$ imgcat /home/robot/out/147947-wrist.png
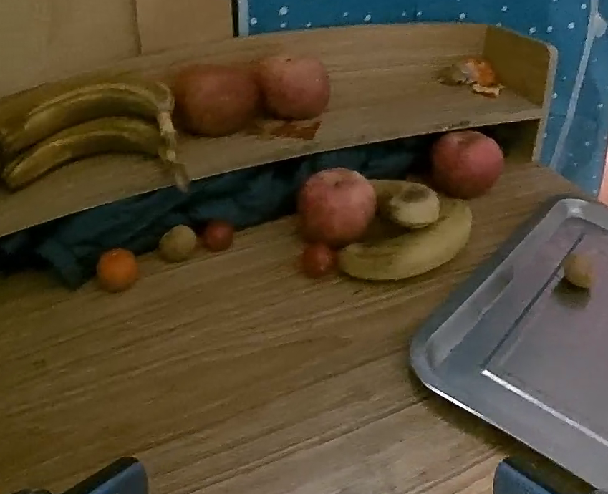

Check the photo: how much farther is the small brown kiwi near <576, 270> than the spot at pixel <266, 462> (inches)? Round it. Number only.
4

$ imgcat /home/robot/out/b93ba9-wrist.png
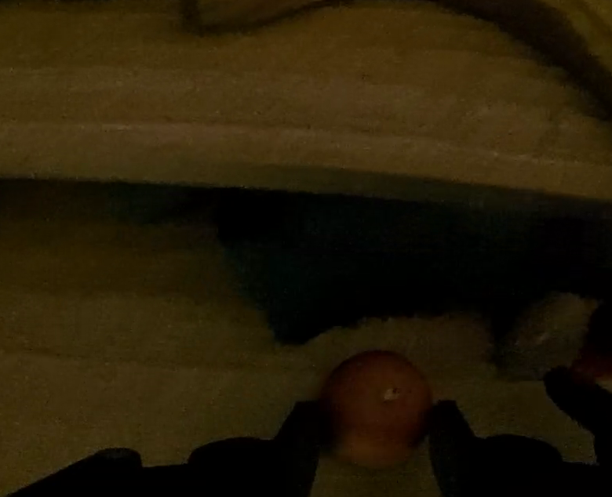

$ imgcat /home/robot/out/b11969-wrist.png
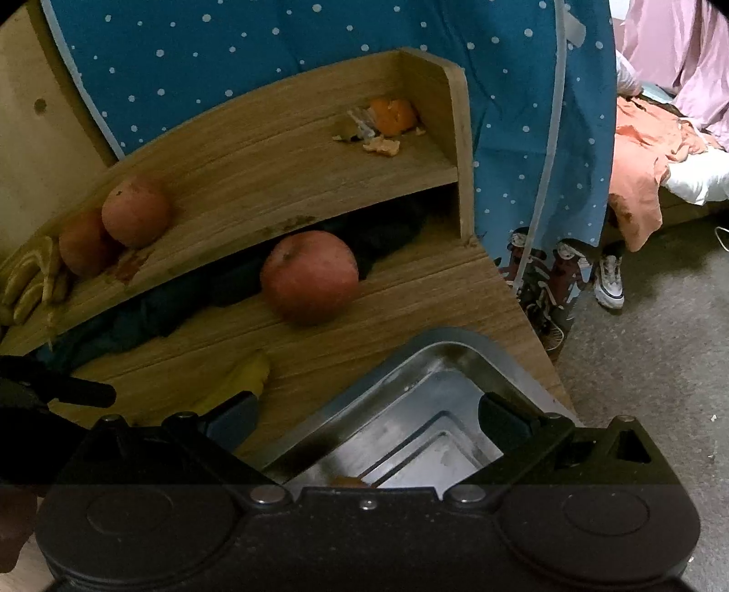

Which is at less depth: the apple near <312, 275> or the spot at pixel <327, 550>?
spot at pixel <327, 550>

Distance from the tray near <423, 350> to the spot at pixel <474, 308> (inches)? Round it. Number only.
2

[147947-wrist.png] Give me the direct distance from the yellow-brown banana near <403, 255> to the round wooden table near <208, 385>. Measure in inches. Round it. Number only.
6

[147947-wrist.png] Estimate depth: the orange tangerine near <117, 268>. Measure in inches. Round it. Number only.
15

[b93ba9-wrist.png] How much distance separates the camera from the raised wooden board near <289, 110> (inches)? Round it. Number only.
6

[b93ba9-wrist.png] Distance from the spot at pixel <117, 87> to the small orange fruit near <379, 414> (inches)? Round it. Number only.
4

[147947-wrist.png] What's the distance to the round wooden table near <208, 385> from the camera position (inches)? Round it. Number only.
12

